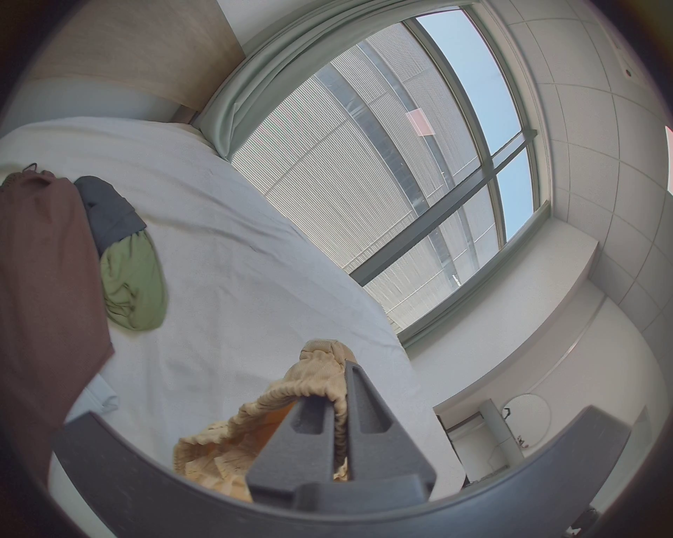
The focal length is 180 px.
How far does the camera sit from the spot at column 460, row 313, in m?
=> about 1.760m
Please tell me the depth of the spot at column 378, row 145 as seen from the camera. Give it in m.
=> about 1.063m
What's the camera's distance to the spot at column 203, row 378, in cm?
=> about 19.2cm
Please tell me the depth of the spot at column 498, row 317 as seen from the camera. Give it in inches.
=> about 57.7in
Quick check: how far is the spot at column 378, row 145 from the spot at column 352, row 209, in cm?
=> about 48.7cm
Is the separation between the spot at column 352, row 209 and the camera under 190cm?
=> yep
